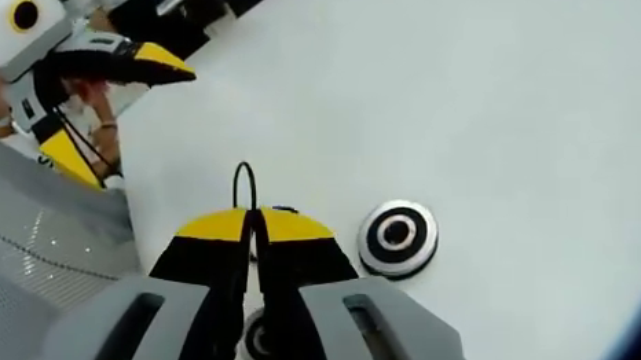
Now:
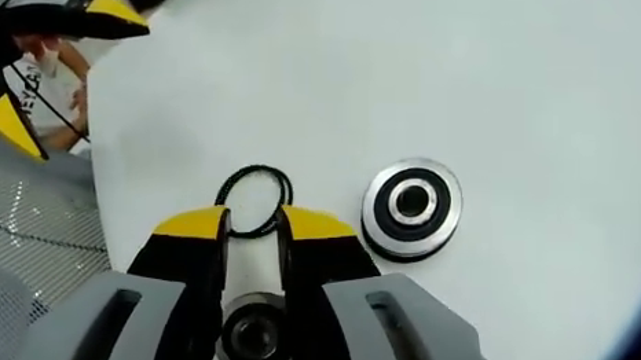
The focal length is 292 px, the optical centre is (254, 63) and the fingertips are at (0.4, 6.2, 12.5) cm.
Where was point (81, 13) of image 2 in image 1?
[129, 59]
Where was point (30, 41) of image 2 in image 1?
[78, 84]
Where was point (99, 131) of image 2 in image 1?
[133, 168]
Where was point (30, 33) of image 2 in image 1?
[78, 76]
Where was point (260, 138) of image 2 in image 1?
[279, 180]
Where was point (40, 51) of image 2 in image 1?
[87, 93]
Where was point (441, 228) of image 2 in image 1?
[419, 252]
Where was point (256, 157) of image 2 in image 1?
[275, 196]
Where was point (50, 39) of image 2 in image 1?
[98, 82]
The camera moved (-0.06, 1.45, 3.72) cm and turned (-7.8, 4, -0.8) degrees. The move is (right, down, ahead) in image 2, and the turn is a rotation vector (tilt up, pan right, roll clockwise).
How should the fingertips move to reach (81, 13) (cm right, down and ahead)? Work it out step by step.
In image 1: (129, 59)
Lens distortion: too large to triangulate
Depth by eye ≈ 16.8 cm
Right of the camera ≈ -11.5 cm
Down from the camera ≈ -3.4 cm
From the fingertips = (right, down, depth) - fingertips = (-11.5, -3.4, 16.8) - (0.4, 6.2, 12.5) = (-11.9, -9.6, 4.3) cm
Would the fingertips close on that exact spot? no
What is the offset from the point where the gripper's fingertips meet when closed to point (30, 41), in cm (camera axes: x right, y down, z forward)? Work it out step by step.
In image 1: (78, 84)
Lens distortion: too large to triangulate
Depth by eye ≈ 20.9 cm
Right of the camera ≈ -20.4 cm
Down from the camera ≈ -2.0 cm
From the fingertips = (right, down, depth) - fingertips = (-20.4, -2.0, 20.9) - (0.4, 6.2, 12.5) = (-20.8, -8.2, 8.4) cm
Would the fingertips close on that exact spot? no
